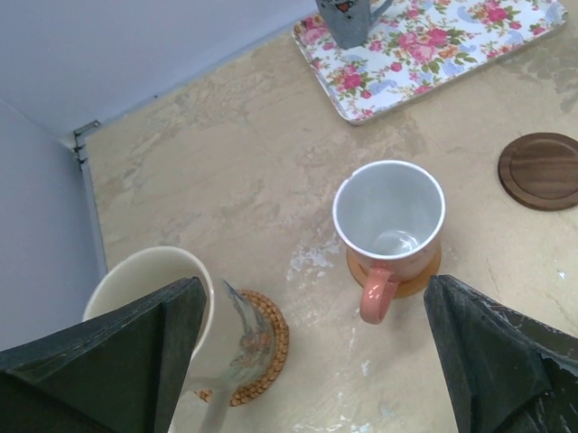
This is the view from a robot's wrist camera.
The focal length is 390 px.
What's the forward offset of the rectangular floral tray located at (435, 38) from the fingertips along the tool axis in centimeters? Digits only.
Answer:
42.0
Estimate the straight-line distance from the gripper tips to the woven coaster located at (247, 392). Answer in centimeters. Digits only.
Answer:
24.9
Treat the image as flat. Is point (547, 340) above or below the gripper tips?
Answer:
below
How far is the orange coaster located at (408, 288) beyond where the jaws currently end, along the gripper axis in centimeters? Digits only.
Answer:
11.3
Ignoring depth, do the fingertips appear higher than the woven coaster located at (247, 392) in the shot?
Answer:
yes
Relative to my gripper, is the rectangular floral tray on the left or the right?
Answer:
right
